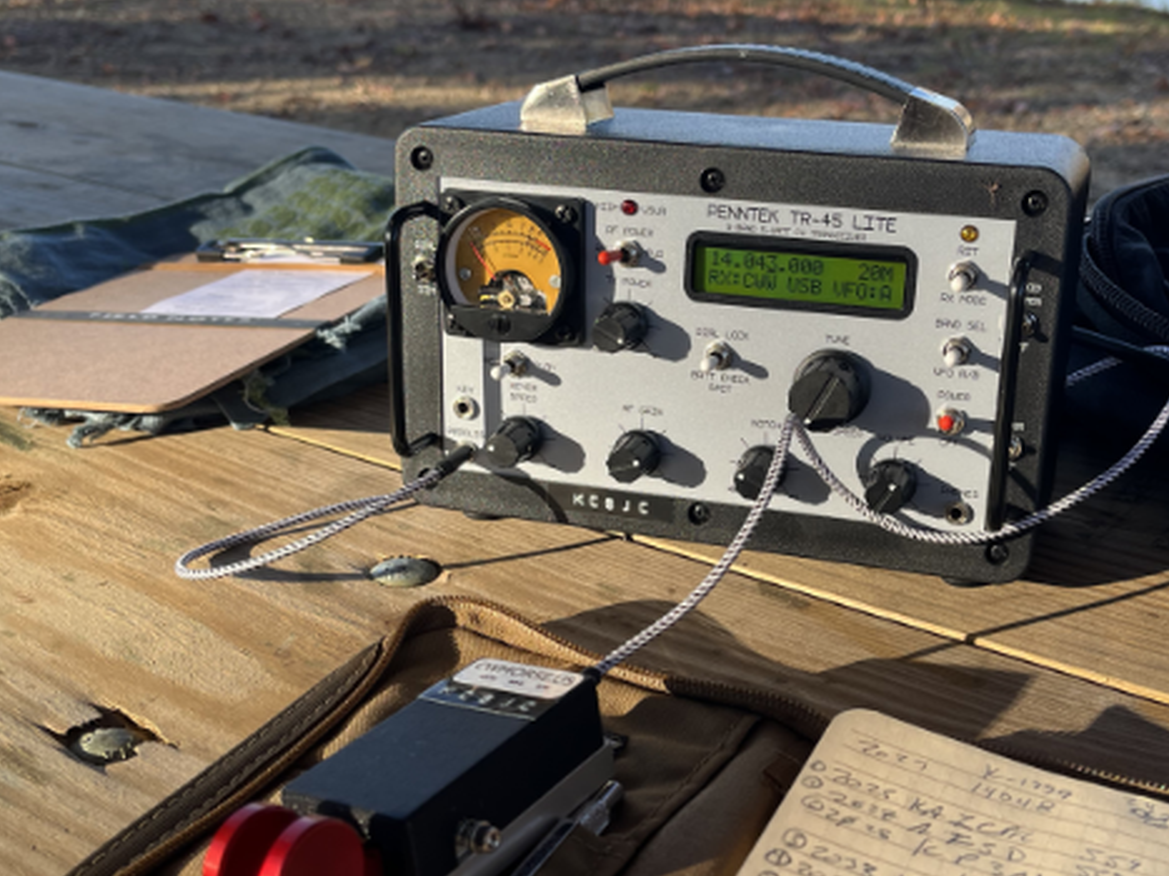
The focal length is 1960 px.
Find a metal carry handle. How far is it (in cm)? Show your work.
Pixel: (912, 131)
Edges: (536, 86), (962, 106)
Apparent size = √((962 − 536)² + (106 − 86)²) = 426 px
True size ≈ 13.5 cm
Depth = focal length × true size / apparent size = 1960 × 13.5 / 426 = 62.1 cm
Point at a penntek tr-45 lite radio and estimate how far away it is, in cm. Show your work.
Pixel: (734, 316)
Edges: (394, 291), (1065, 341)
Apparent size = √((1065 − 394)² + (341 − 291)²) = 673 px
True size ≈ 21.6 cm
Depth = focal length × true size / apparent size = 1960 × 21.6 / 673 = 62.9 cm
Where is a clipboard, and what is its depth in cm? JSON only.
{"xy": [123, 344], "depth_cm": 75.7}
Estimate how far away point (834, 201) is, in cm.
61.3
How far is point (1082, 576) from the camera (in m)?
0.648
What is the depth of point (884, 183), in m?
0.608
